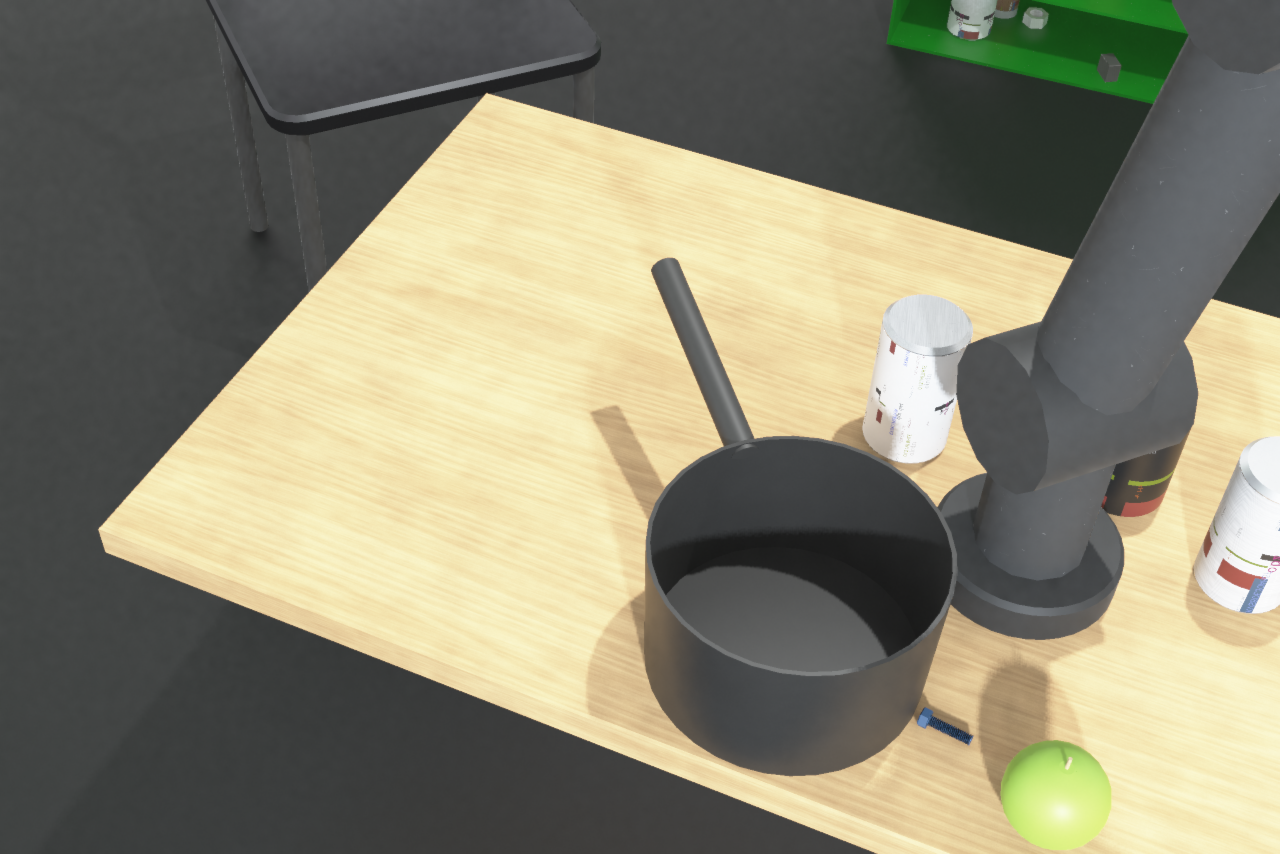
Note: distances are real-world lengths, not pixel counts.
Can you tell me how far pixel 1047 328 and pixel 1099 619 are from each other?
0.262 m

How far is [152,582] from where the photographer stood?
2031 millimetres

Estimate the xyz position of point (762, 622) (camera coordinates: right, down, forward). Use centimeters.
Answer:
(8.6, 13.7, 114.0)

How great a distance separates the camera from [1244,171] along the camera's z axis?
0.829 m

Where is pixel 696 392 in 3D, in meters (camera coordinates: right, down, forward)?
(0.045, -0.028, 1.304)

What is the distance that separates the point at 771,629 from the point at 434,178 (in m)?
0.581

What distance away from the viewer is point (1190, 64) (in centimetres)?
81.6

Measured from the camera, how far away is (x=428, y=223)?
144.2 cm

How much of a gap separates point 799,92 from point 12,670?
1612 mm

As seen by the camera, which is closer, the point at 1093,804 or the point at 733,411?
the point at 1093,804

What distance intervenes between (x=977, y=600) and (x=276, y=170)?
1785 millimetres

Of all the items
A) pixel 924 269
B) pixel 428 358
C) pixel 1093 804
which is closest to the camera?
pixel 1093 804

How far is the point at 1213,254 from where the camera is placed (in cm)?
88.4

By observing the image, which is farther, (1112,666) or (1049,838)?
(1112,666)

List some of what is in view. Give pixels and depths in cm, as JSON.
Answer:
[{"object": "can", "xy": [915, 378], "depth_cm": 118.8}, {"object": "pot", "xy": [787, 586], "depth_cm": 116.4}]

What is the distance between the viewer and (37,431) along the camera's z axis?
2.205 meters

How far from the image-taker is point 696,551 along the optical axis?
1160 millimetres

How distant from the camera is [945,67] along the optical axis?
289.6 cm
